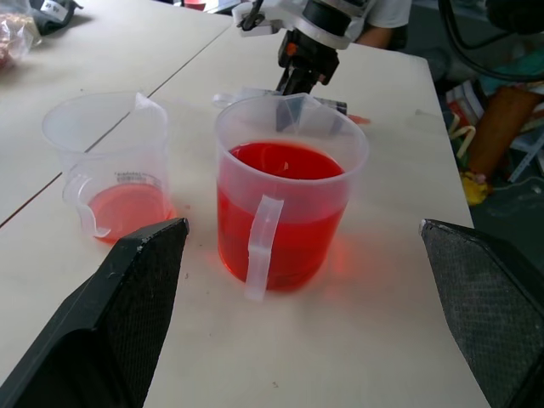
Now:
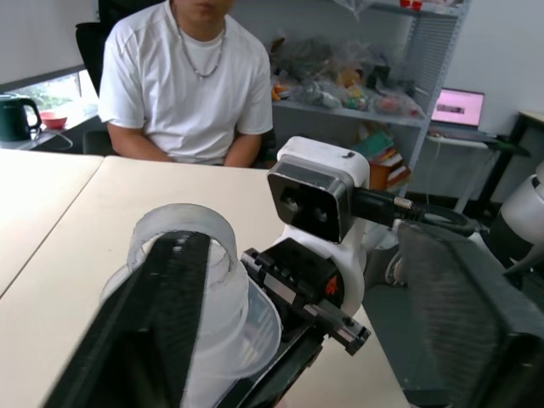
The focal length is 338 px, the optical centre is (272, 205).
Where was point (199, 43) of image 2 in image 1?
out of view
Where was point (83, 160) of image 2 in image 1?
[219, 18]
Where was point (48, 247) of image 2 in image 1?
[186, 71]
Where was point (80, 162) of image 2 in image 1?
[215, 19]
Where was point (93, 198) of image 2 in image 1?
[224, 45]
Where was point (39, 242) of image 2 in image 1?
[180, 67]
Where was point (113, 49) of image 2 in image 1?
out of view
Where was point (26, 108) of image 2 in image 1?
out of view
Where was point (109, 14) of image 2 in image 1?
out of view
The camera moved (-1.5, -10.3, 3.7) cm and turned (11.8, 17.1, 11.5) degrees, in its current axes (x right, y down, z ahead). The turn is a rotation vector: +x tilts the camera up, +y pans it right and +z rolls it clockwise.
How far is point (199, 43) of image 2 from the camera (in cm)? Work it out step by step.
In image 1: out of view, so can't triangulate
Estimated depth ≈ 88.3 cm
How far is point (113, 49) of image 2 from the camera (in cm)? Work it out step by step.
In image 1: out of view, so can't triangulate
Estimated depth ≈ 82.5 cm
